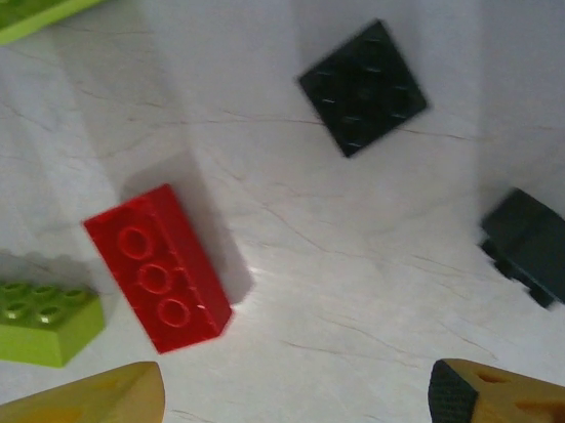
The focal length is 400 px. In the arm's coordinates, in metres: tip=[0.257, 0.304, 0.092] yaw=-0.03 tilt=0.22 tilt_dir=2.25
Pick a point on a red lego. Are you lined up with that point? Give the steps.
Red lego: pixel (150, 249)
Spot straight below the gripper: (323, 260)
Error right in the picture ≈ -0.065 m
Error up in the picture ≈ 0.010 m
Picture right, in the arm's axes = (cos(yaw), sin(yaw)) = (cos(-0.03), sin(-0.03)) = (1.000, -0.030)
Picture up, in the arm's axes = (-sin(yaw), cos(yaw)) = (0.030, 1.000)
Move = error right · picture right + error up · picture up = -0.065 · (1.000, -0.030) + 0.010 · (0.030, 1.000) = (-0.065, 0.012) m
New position = tip + move = (0.257, 0.304) + (-0.065, 0.012) = (0.192, 0.316) m
Length of the move = √((-0.065)² + 0.012²) = 0.066 m
Lined up (within 0.02 m)? 0.066 ≥ 0.02, so no
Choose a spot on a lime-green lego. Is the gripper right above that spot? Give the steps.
Lime-green lego: pixel (23, 322)
Spot straight below the gripper: (323, 260)
Error right in the picture ≈ -0.126 m
Error up in the picture ≈ -0.024 m
Picture right, in the arm's axes = (cos(yaw), sin(yaw)) = (cos(-0.03), sin(-0.03)) = (1.000, -0.030)
Picture up, in the arm's axes = (-sin(yaw), cos(yaw)) = (0.030, 1.000)
Move = error right · picture right + error up · picture up = -0.126 · (1.000, -0.030) + (-0.024) · (0.030, 1.000) = (-0.127, -0.020) m
New position = tip + move = (0.257, 0.304) + (-0.127, -0.020) = (0.130, 0.284) m
Length of the move = √((-0.127)² + (-0.020)²) = 0.129 m
Lined up (within 0.02 m)? 0.129 ≥ 0.02, so no
